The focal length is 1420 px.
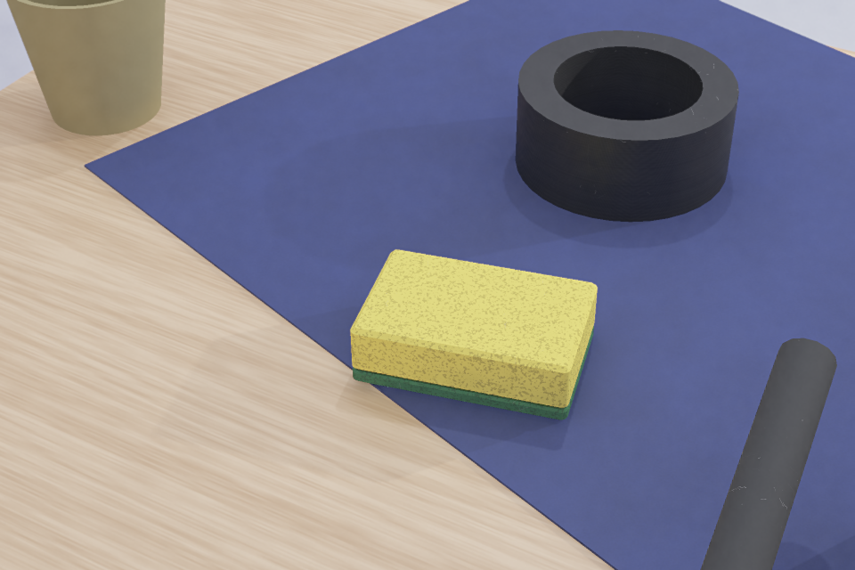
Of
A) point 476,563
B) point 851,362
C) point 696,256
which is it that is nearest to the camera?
point 476,563

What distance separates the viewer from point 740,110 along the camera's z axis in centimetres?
79.7

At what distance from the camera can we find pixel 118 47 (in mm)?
746

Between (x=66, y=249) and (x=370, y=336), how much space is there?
18.6 cm

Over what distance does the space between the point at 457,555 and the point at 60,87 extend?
368 millimetres

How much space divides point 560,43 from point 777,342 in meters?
0.215

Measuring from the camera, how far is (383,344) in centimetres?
60.1

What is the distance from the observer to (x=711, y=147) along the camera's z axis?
0.703 meters

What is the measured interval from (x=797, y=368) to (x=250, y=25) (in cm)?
48.1

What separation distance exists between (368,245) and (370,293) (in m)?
0.080

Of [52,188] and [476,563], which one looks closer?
[476,563]

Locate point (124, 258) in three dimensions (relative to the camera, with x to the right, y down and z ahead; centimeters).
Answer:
(-14.8, -1.3, 69.4)

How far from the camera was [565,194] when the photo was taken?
71.6 centimetres

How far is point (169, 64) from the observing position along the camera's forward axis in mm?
846

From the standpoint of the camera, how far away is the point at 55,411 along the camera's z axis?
0.608 meters

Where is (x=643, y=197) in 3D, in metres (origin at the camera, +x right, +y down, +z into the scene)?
(0.107, -0.043, 0.704)

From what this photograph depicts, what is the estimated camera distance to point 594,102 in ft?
2.549

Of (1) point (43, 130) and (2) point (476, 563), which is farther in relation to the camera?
(1) point (43, 130)

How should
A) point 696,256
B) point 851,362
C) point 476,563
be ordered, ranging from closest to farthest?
point 476,563
point 851,362
point 696,256

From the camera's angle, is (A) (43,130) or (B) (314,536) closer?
(B) (314,536)

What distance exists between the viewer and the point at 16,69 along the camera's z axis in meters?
2.762

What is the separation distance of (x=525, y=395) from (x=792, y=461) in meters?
0.135

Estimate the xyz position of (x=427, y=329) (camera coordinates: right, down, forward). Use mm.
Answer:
(0, 19, 602)
